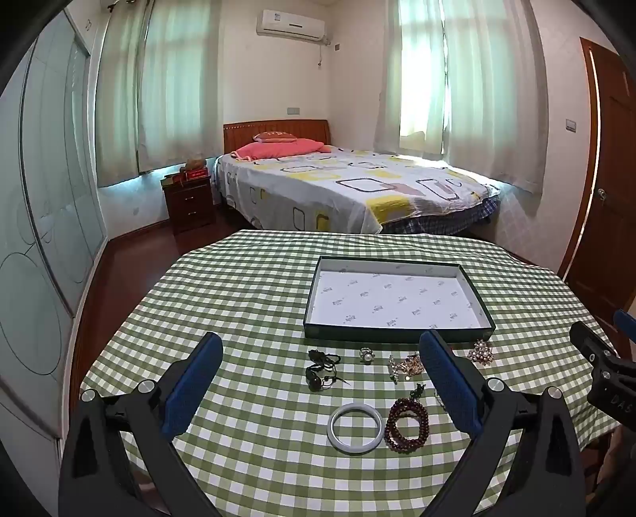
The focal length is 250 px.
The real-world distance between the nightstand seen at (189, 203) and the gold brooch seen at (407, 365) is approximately 220.7 cm.
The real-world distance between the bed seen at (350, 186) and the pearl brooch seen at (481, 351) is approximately 80.1 cm.
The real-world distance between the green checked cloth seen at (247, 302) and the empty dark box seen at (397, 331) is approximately 28.4 cm.
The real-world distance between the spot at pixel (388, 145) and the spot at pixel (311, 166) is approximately 111.6 cm.
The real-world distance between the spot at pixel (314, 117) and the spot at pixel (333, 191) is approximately 241.1 cm.
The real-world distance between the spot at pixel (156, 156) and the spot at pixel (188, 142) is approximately 35.0 cm.
